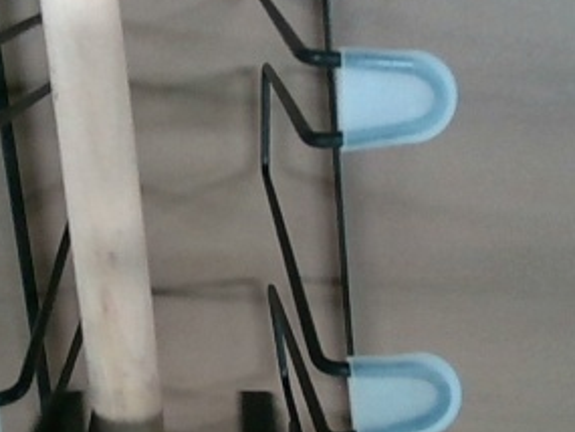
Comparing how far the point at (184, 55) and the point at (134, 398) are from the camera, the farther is the point at (184, 55).
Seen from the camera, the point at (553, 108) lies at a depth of 318 millimeters.
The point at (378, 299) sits 336 millimeters from the camera.
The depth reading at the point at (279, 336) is 336 millimeters.
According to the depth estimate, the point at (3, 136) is 303 millimeters from the camera.
